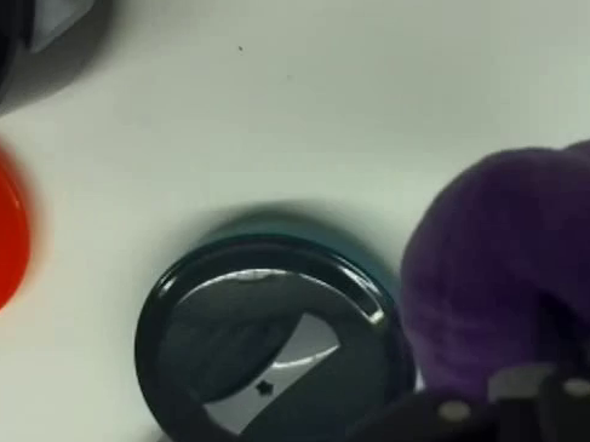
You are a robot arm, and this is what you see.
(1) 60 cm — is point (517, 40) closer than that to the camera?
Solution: Yes.
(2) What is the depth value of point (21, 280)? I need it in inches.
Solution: About 15.2 in.
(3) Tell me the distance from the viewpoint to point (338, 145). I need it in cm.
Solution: About 35.2 cm.
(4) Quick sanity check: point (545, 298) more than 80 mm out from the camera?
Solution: Yes.
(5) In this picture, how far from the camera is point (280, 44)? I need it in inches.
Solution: About 13.5 in.
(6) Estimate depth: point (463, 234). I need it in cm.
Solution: About 15.7 cm.
